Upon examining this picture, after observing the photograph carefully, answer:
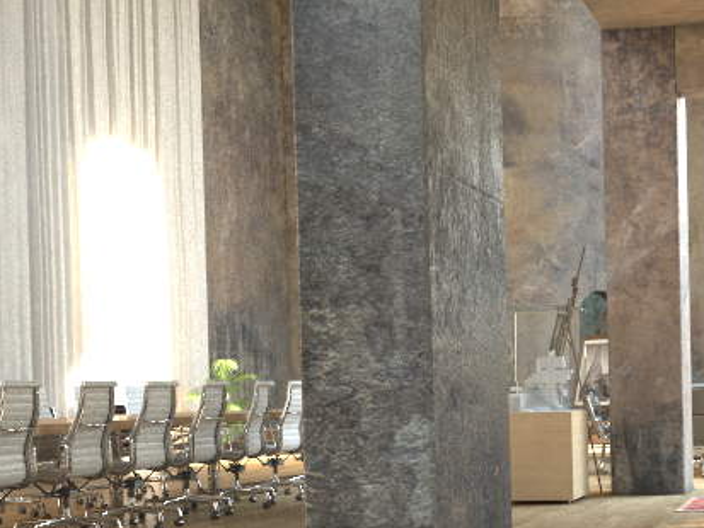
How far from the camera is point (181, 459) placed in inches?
448

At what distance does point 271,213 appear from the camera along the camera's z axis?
2726 centimetres

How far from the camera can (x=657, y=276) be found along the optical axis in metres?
12.2

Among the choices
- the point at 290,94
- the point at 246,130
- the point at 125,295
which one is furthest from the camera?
the point at 290,94

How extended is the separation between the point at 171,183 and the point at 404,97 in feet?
60.3

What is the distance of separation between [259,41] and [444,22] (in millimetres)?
22349

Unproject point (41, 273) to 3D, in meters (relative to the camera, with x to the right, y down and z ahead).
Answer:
(-3.78, 0.15, 19.19)

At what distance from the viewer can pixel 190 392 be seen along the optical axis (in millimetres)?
22544

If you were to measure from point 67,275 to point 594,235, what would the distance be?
10.3 m

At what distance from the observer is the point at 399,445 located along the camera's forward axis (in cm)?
483

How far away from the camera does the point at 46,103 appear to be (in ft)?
64.7

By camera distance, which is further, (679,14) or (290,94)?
(290,94)

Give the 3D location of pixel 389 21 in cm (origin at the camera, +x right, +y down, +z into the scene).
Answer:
(13, -77, 494)

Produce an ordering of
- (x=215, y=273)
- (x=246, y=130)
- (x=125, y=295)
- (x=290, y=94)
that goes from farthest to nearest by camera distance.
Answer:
(x=290, y=94) → (x=246, y=130) → (x=215, y=273) → (x=125, y=295)

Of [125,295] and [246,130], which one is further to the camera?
[246,130]

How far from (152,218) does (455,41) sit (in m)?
17.3

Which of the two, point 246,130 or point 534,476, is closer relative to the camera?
point 534,476

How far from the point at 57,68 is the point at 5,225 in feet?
8.02

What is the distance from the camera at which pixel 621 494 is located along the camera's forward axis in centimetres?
1216

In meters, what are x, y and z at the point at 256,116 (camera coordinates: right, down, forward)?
(-1.61, -2.51, 26.85)

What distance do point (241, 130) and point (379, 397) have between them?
21.5 m

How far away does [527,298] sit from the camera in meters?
26.2

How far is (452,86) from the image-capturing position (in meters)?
5.23
